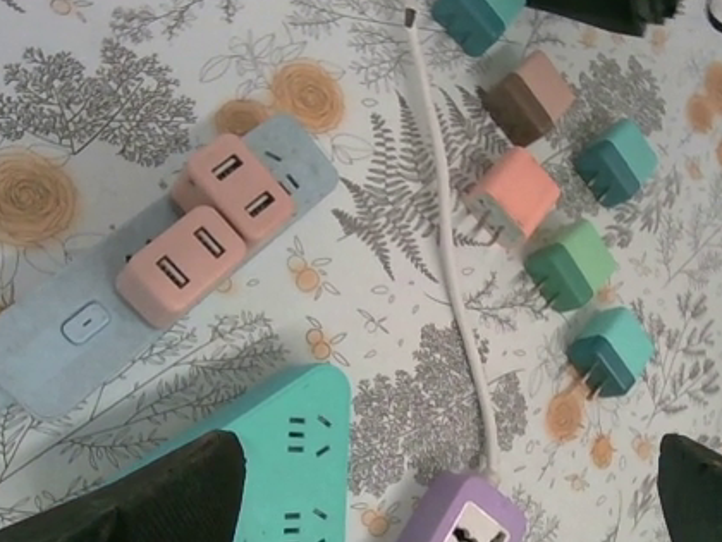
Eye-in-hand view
How far ahead, along the approach direction, is the grey power strip at column 54, row 334 from the gripper fingers?
A. 3.7 inches
B. 2.4 inches
-> A.
Which way to the grey power strip at column 54, row 334 from the tool tip, left or right?
A. left
B. right
-> A.
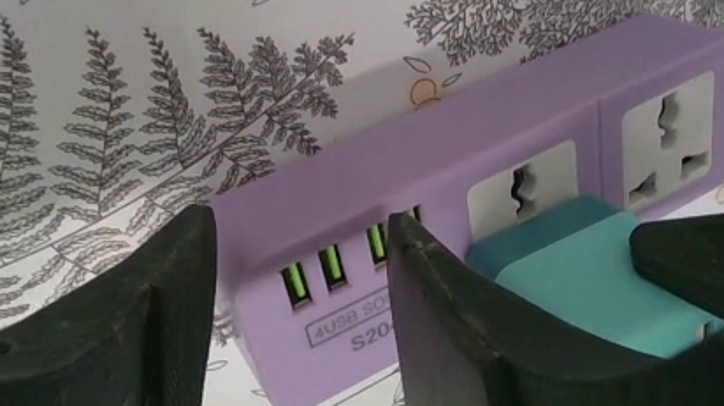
How far ahead, along the approach direction, is the socket strip at column 514, row 153 from the gripper fingers (inches)?
-> 1.0 inches.
Which way to the socket strip at column 514, row 153 from the tool tip, left or right?
A. left
B. right
-> B.
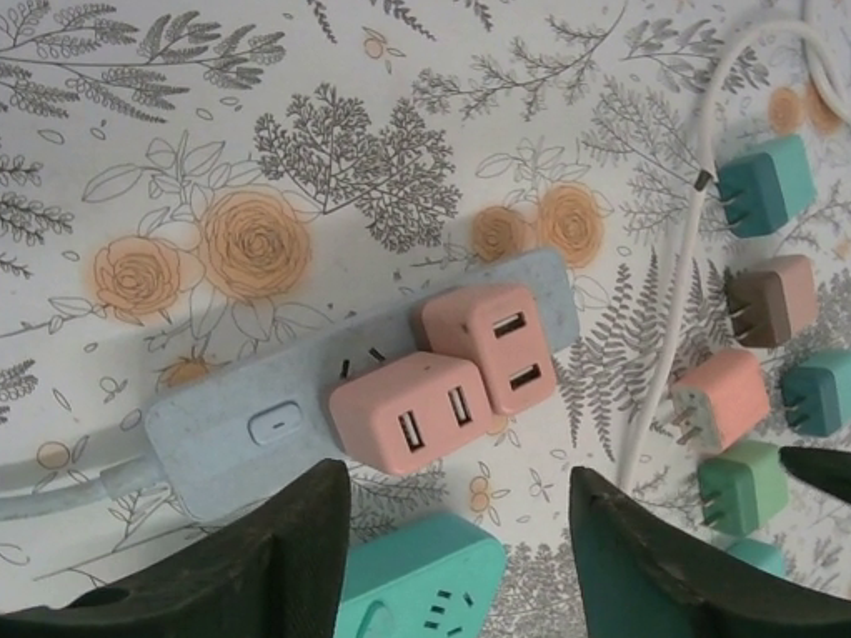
How far ahead, along the approach direction, is the pink square plugs at column 458, row 382 from the gripper fingers?
A. 0.7 inches
B. 3.5 inches
C. 1.2 inches
D. 2.0 inches
-> D.
Which way to the grey-blue power strip at column 243, row 440 from the tool tip, left or right?
A. right
B. left
-> B.
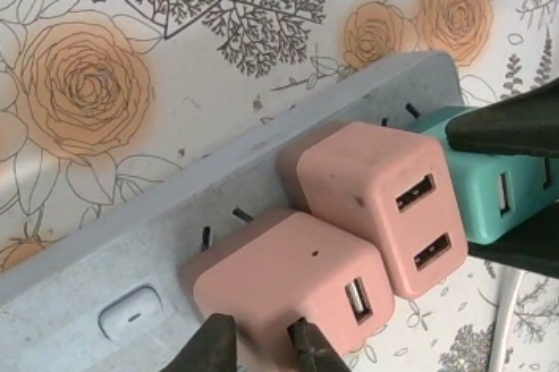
How far ahead, along the approach direction, is the grey power strip at column 113, row 287 from the gripper fingers (inches)?
-> 0.8 inches.
Which way to the grey power strip at column 113, row 287 from the tool tip, left or right?
A. left
B. right
-> A.
